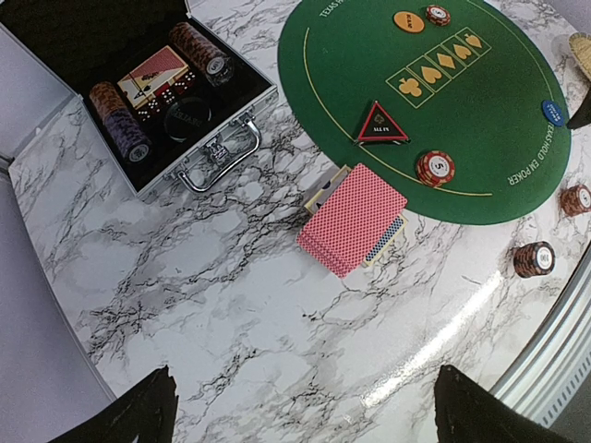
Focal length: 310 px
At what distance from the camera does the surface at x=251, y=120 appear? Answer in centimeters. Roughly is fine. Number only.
34
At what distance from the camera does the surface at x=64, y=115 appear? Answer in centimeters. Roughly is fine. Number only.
37
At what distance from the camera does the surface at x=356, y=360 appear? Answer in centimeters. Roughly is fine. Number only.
30
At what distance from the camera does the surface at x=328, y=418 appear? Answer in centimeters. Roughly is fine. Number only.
29
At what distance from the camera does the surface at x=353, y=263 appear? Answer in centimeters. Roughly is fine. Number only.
29
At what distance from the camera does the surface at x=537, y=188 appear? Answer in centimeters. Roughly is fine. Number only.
34
